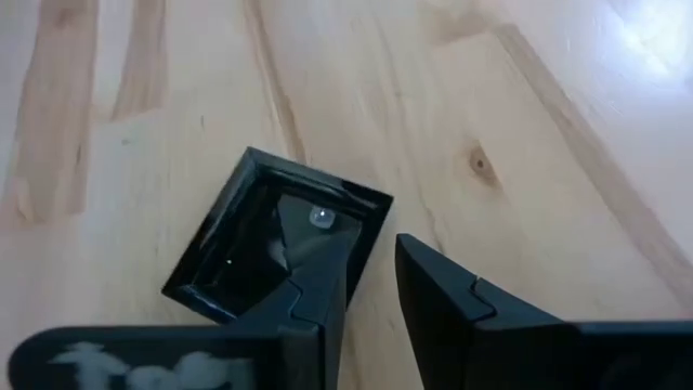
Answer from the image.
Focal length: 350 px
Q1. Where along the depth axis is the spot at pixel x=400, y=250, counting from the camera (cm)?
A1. 10.0

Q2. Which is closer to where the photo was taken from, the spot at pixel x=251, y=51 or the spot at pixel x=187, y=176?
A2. spot at pixel x=187, y=176

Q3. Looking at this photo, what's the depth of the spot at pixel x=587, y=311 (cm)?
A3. 11.5

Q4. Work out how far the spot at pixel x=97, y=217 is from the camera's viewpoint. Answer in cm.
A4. 15.7

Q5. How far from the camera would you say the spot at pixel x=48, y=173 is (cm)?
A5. 17.2

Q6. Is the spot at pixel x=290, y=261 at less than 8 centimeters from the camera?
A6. Nope.

